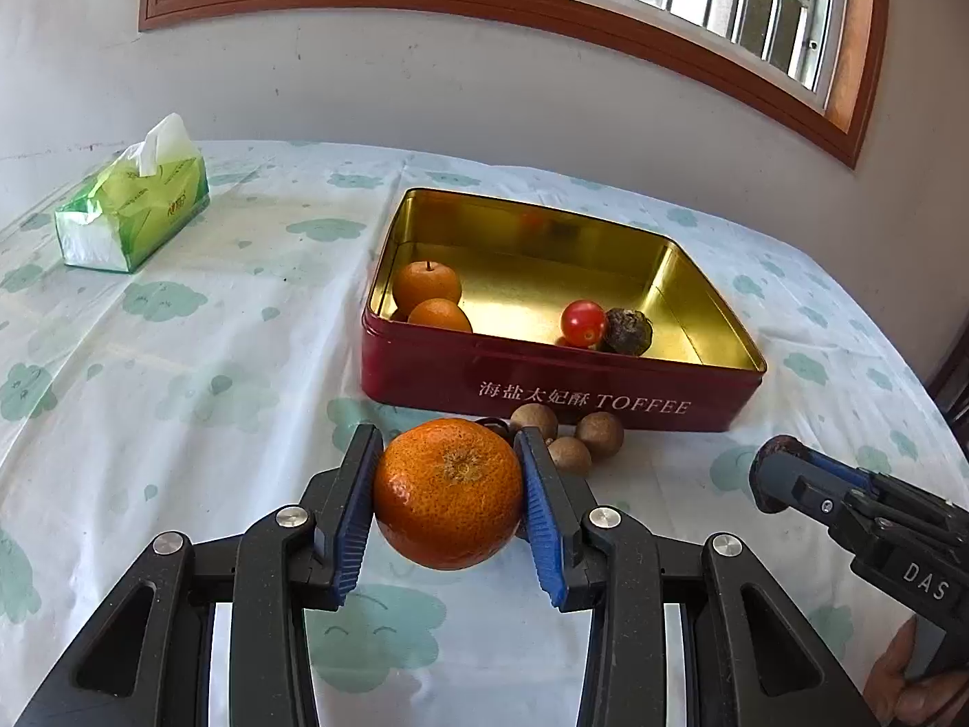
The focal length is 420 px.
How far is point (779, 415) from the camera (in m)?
0.24
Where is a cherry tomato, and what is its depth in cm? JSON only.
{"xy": [584, 322], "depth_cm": 25.5}
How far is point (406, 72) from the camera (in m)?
0.60
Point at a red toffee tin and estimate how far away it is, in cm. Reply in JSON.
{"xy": [555, 389], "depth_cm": 20.1}
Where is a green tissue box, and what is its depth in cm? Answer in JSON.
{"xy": [131, 203], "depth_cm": 25.0}
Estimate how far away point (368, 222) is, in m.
0.37
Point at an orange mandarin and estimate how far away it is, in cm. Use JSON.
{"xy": [446, 492], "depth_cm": 9.3}
